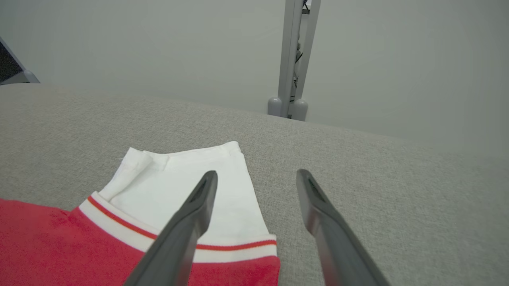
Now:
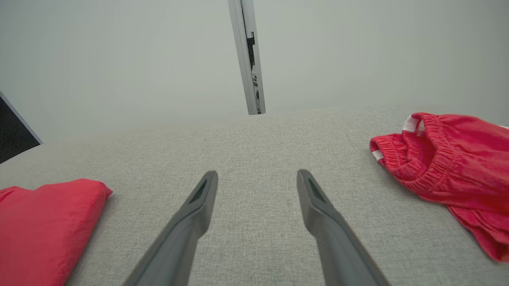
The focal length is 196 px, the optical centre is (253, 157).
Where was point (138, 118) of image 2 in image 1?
[137, 66]
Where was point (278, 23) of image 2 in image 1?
out of view
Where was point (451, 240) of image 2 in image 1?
out of view
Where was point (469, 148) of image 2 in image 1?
out of view
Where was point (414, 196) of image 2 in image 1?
out of view
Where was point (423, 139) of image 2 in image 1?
out of view
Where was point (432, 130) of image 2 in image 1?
out of view
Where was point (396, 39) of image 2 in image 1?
out of view
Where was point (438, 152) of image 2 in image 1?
out of view
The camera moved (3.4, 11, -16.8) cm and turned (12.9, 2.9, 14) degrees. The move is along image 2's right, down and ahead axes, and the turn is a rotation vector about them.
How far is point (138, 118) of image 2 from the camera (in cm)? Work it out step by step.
Same point in image 1: (137, 66)
Lens distortion: small
With the camera's turn undone = (137, 66) rotated by (-12.9, -2.9, -14) degrees = (118, 143)
Parallax in y = 143 - 118 = 25 px
Pixels from centre = 143 - 157 = -14 px
Depth = (focal length × move down - pixels from centre × move ahead) / parallax = (196 × 11 - (-14) × (-16.8)) / 25 = (2156 - 235.2) / 25 = 1920.8 / 25 = 76.8 cm
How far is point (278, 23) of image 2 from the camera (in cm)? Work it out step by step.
Same point in image 1: out of view, so can't triangulate
Estimated depth ≈ 57.9 cm
